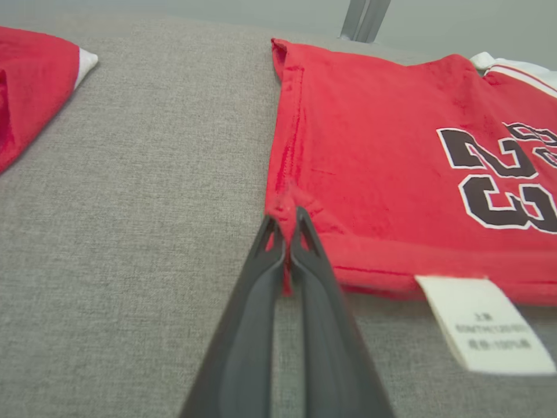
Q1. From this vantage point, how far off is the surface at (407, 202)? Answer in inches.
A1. Approximately 7.5 inches.

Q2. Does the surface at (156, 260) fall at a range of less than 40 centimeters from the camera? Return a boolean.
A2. True

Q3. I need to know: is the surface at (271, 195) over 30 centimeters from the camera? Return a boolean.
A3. False

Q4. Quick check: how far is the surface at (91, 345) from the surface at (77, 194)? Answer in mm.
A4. The distance is about 85 millimeters.

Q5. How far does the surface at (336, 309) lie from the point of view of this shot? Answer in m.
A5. Roughly 0.068 meters from the viewpoint.

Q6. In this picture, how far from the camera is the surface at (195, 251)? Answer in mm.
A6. Approximately 155 millimeters.

